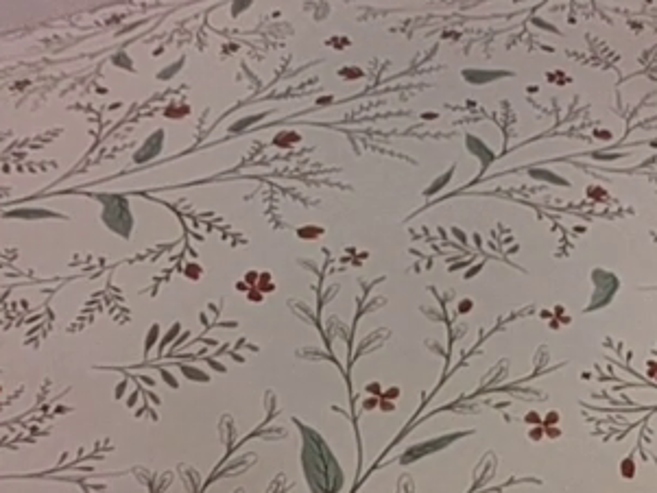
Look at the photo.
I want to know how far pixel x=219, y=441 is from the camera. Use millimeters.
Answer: Depth: 270 millimeters.
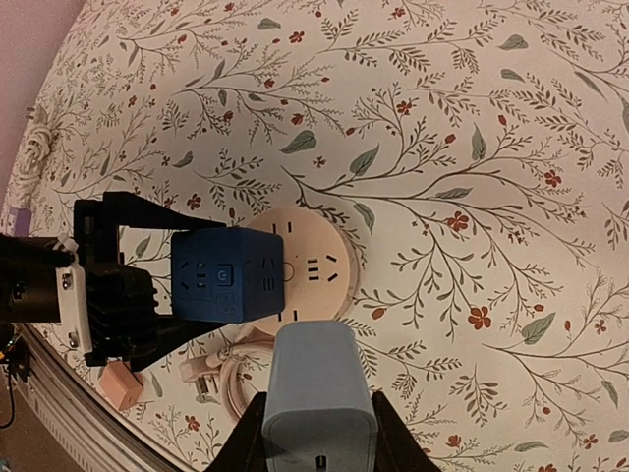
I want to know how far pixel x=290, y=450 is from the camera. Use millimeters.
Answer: Depth: 69 millimeters.
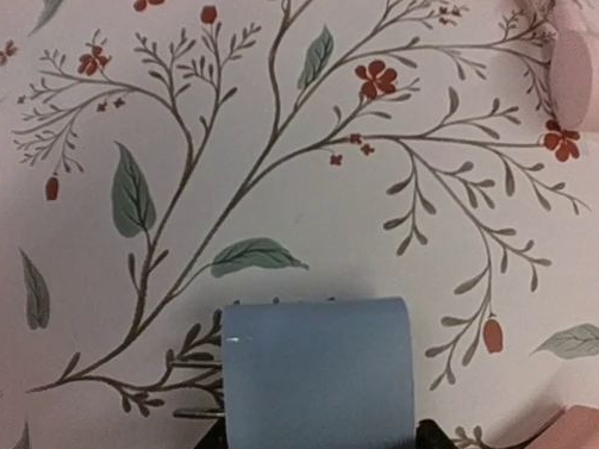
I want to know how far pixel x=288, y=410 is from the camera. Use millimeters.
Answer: Depth: 82 millimeters.
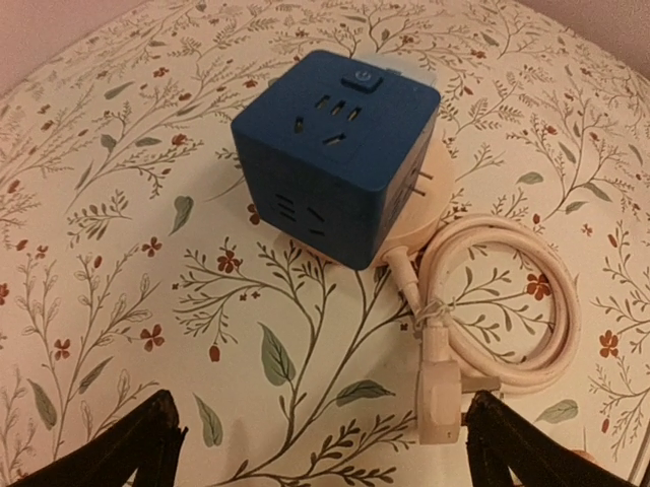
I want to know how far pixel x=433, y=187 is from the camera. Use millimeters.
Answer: Depth: 172 millimeters.
